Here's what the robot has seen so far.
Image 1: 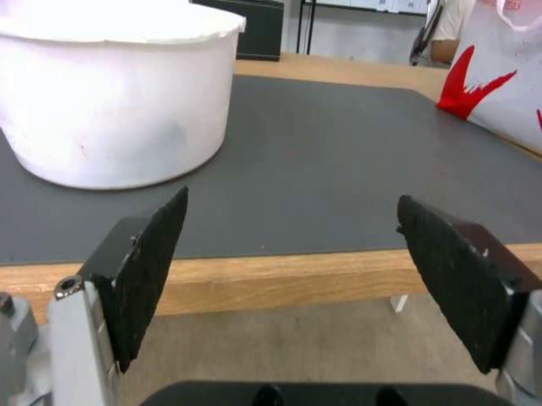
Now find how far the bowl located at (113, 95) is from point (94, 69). 15 millimeters
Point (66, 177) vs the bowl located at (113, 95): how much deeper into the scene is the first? 29 millimeters
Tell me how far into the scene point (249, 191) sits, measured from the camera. 242 millimeters
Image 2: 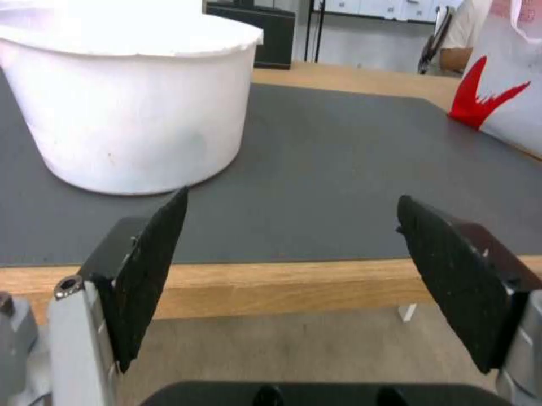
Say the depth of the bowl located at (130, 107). 186 millimeters
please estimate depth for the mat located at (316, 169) 299 millimeters
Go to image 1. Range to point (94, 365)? 61 millimeters
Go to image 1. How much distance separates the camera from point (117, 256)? 83 millimeters
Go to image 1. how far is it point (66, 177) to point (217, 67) 132 millimeters
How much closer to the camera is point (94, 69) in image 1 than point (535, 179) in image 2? 175 millimeters
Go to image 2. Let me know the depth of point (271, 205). 243 millimeters
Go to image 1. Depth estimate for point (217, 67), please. 224 millimeters
